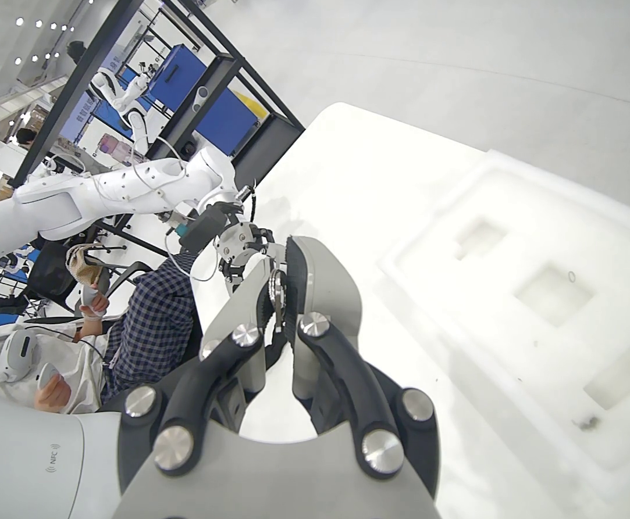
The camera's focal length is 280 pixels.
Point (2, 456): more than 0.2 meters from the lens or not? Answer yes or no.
Yes.
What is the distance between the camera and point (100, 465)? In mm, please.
Around 363 millimeters.
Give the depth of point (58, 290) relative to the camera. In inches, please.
Around 74.4 inches.
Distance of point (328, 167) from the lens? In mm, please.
Around 597 millimeters.
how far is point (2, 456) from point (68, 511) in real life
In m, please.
Around 0.113 meters.
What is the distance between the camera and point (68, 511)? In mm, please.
Around 306 millimeters.
